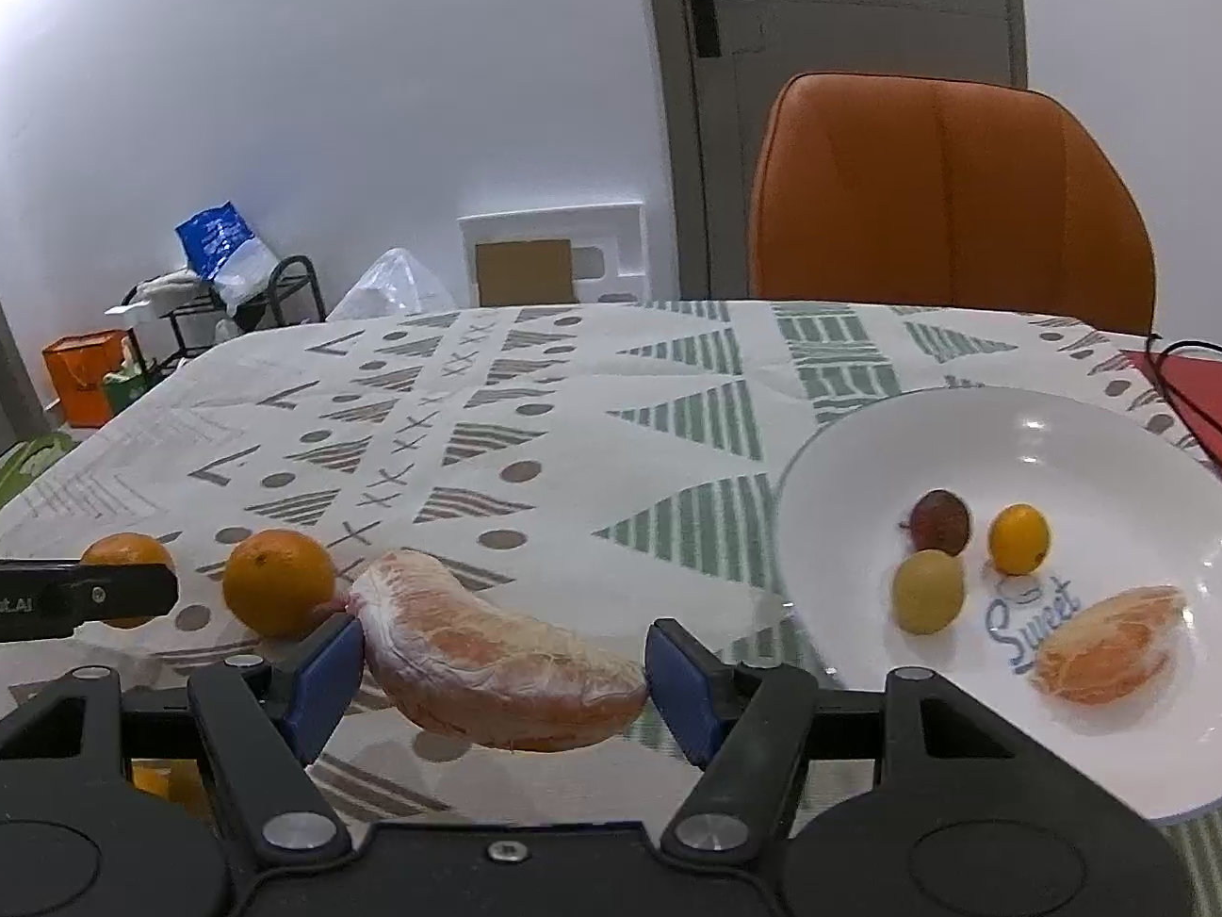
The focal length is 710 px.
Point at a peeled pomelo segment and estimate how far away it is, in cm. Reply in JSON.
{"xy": [497, 668], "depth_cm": 11.8}
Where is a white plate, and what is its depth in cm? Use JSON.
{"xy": [1072, 442], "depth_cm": 21.8}
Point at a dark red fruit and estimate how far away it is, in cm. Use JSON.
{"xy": [940, 522], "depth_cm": 20.9}
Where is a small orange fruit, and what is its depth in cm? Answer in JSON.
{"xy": [1020, 538], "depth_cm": 19.4}
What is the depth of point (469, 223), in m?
1.662
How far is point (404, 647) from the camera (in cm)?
12.4
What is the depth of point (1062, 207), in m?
0.524
